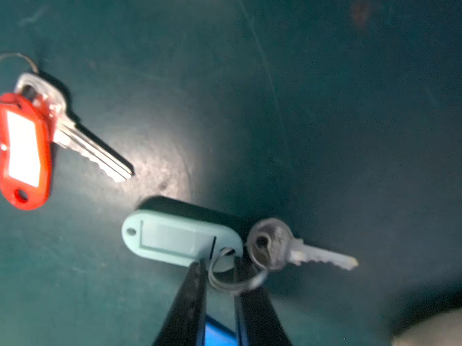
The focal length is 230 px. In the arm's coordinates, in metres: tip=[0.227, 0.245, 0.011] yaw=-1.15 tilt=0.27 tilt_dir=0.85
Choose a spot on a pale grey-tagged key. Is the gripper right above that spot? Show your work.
Pale grey-tagged key: at (179, 239)
Where the gripper would land: (222, 283)
Gap right in the image ≈ -0.018 m
Gap up in the image ≈ 0.018 m
Image right, in the arm's axes = (cos(yaw), sin(yaw)) = (cos(-1.15), sin(-1.15)) = (0.408, -0.913)
Image up, in the arm's axes = (-sin(yaw), cos(yaw)) = (0.913, 0.408)
Move = gap right × image right + gap up × image up = -0.018 × (0.408, -0.913) + 0.018 × (0.913, 0.408) = (0.009, 0.024) m
New position = tip + move = (0.227, 0.245) + (0.009, 0.024) = (0.236, 0.269) m
Length of the move = √(0.009² + 0.024²) = 0.026 m
Lined up (within 0.02 m)? 0.026 ≥ 0.02, so no
